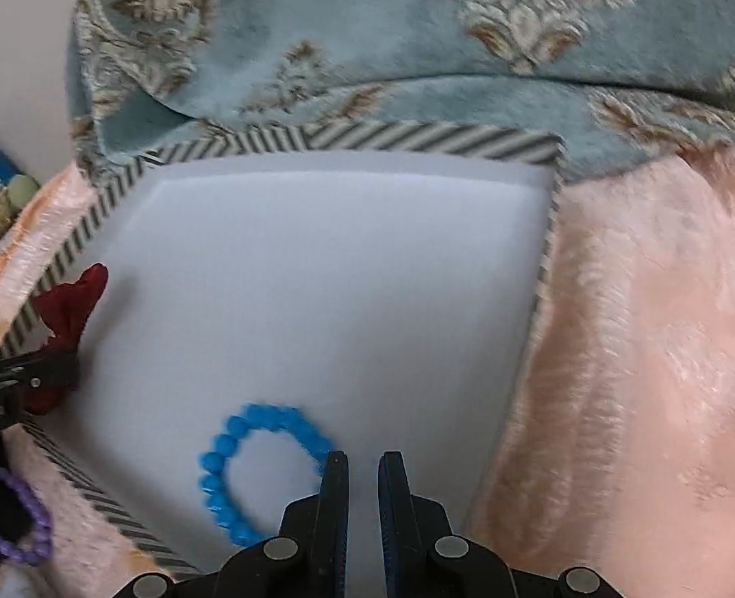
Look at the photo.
26cm: is the spot at pixel x=463, y=359 farther than that from the camera?
[1] No
[2] Yes
1
What distance is the spot at pixel x=143, y=226 from the camera at?
[1] 9.7cm
[2] 17.1cm
[3] 30.2cm
3
Find the depth of the spot at pixel x=189, y=199.
[1] 58.3cm
[2] 29.8cm
2
Please report the distance between the lens and the spot at pixel x=689, y=345.
[1] 2.9cm
[2] 4.9cm
[3] 8.1cm
[4] 13.4cm
4
For this photo, is the spot at pixel x=427, y=424 or the spot at pixel x=246, y=230 closer to the camera?
[1] the spot at pixel x=246, y=230
[2] the spot at pixel x=427, y=424
2
